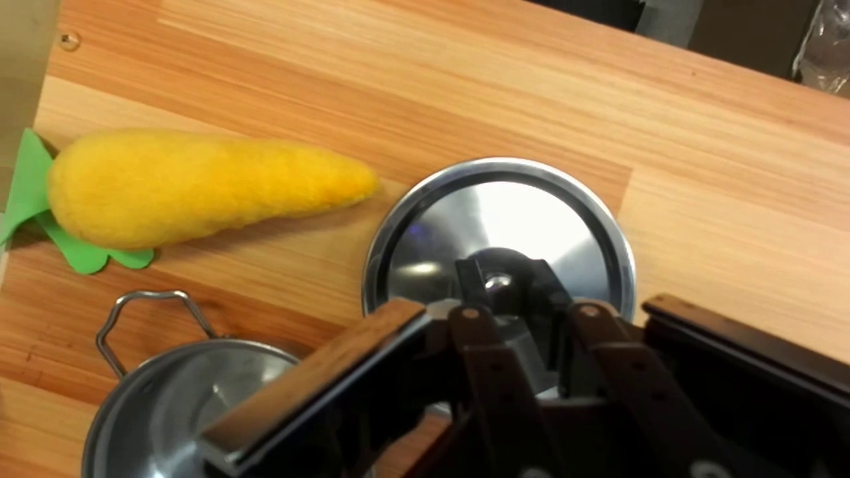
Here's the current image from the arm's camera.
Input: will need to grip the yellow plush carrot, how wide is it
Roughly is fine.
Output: Close to 3 centimetres.
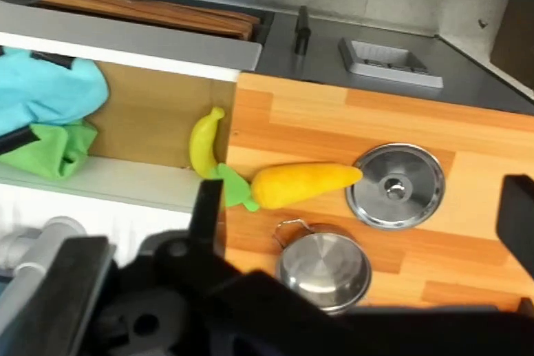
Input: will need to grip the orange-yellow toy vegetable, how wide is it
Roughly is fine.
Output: Close to 3 centimetres.
